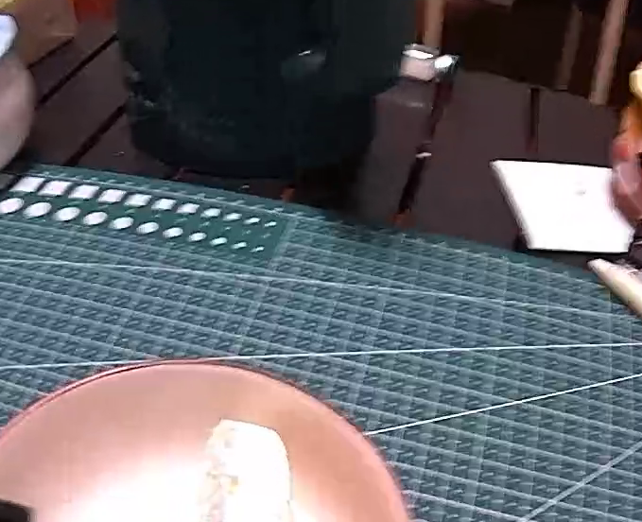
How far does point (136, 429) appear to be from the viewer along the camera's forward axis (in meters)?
0.18

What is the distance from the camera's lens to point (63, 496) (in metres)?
0.17

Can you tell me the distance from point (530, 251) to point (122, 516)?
0.23m

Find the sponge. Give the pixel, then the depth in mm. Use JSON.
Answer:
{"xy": [247, 517], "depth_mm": 126}

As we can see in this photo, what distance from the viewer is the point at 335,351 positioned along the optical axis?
27.3 cm

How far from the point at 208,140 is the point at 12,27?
0.12 metres

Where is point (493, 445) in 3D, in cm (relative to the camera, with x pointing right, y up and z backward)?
(6.3, -6.5, -24.3)

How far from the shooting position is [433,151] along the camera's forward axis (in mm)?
389

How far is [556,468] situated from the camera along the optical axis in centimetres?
23.6

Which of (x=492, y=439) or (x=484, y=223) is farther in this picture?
(x=484, y=223)

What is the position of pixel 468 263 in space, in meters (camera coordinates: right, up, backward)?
(0.067, 0.000, -0.316)

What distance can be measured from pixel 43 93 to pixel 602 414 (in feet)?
1.25

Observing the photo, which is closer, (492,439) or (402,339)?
(492,439)

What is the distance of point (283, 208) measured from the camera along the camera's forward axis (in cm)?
33.9

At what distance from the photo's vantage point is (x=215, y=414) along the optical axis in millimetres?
185

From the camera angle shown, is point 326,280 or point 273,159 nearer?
point 326,280

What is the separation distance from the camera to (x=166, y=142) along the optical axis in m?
0.36

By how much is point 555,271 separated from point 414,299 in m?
0.07

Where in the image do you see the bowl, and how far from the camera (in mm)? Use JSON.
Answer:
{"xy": [344, 461], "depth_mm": 168}
